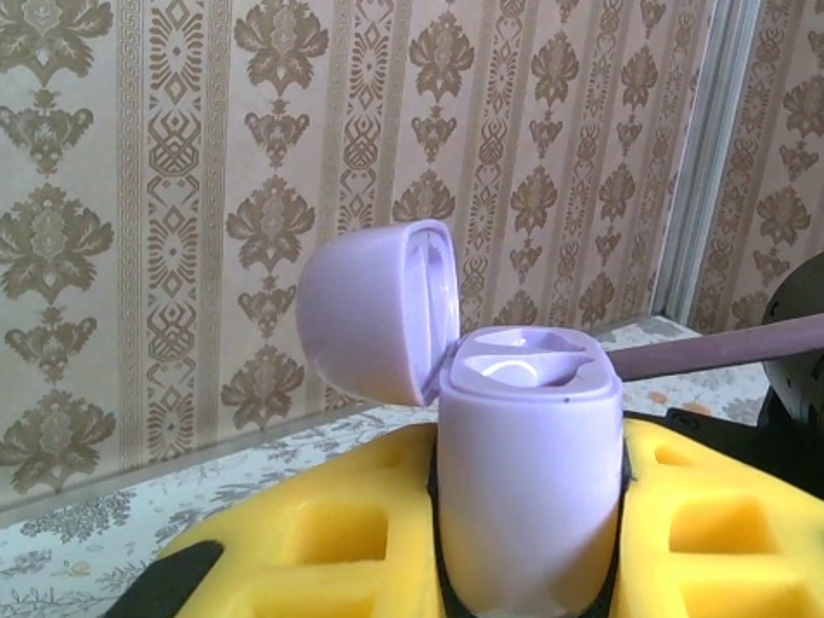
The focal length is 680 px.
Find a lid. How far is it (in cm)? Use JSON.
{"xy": [376, 291], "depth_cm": 7.3}
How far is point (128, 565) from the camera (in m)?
0.380
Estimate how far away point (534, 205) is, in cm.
70.3
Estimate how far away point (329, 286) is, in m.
0.075
